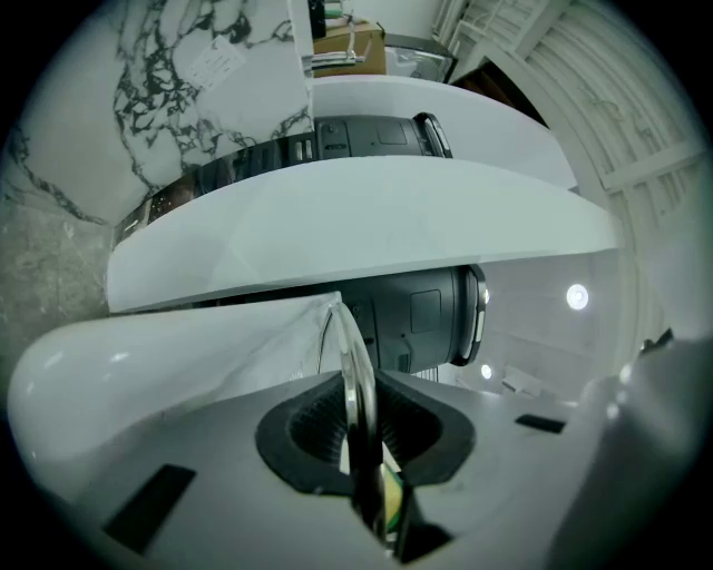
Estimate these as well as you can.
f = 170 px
From where this photo was taken, how far away is the spot at (214, 254), in inches? Return JSON.
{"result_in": 10.0}
how far away is the spot at (384, 146) from the camera in this shot
In inches, please. Return JSON.
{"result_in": 22.6}
Please report the distance between the lens and the spot at (394, 278). In inches, please. Return JSON.
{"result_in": 22.5}
Depth of the spot at (331, 151) from the viewer, in inches? Return JSON.
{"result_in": 22.0}
From this vantage point, how far off is the spot at (455, 335), in inches? Return JSON.
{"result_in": 24.7}
Estimate the real-world distance between the spot at (475, 206) and the spot at (394, 278). In inches, please. Return JSON.
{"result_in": 13.4}
At what distance from the camera does the spot at (475, 206) appear, in inches? Return JSON.
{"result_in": 10.9}
Quick check: how far is the spot at (214, 254) from the spot at (331, 151), in inches? Return JSON.
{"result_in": 22.9}
